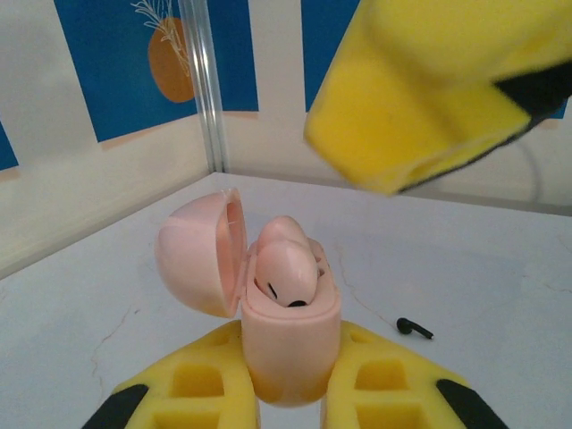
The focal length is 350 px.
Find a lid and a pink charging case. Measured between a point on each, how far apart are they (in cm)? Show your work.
Lid: pixel (201, 240), depth: about 6.8 cm
Pink charging case: pixel (290, 344), depth: about 6.3 cm
Difference in the image plane: about 2.5 cm
Depth difference = 6.8 - 6.3 = 0.5 cm
Total distance = sqrt(difference in the image plane^2 + depth difference^2) = sqrt(2.5^2 + 0.5^2) = 2.5 cm
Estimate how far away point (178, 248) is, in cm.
6.9
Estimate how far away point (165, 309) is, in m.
0.382
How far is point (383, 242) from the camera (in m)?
0.474
